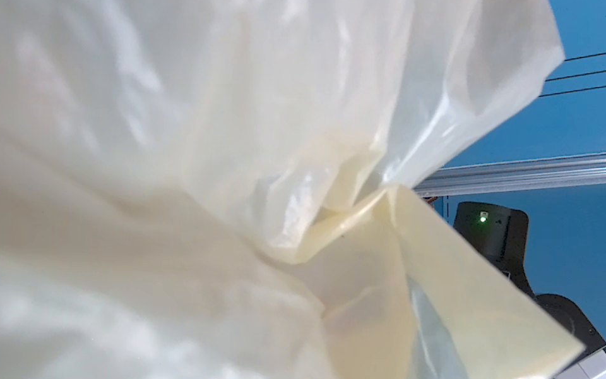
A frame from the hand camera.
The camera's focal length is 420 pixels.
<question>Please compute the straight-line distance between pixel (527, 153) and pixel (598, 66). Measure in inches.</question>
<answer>It's about 8.6 in.</answer>
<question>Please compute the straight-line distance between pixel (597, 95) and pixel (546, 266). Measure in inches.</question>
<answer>It's about 12.0 in.</answer>
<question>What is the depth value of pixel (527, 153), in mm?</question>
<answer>Looks like 911 mm.</answer>
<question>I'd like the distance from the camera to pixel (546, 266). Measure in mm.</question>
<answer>Around 845 mm.</answer>
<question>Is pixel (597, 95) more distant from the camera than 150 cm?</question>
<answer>nope</answer>
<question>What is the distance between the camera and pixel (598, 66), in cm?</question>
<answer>Roughly 72.6 cm.</answer>
